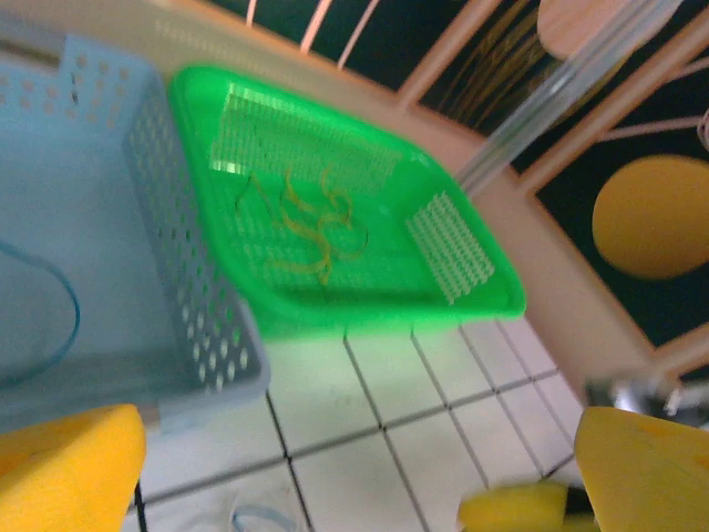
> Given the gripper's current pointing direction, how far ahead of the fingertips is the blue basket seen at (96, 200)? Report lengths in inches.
About 10.2in, forward only.
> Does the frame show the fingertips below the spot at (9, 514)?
No.
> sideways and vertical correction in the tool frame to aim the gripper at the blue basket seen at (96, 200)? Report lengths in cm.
It's 20.3cm to the left and 3.1cm down.
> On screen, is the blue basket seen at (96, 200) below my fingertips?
No.
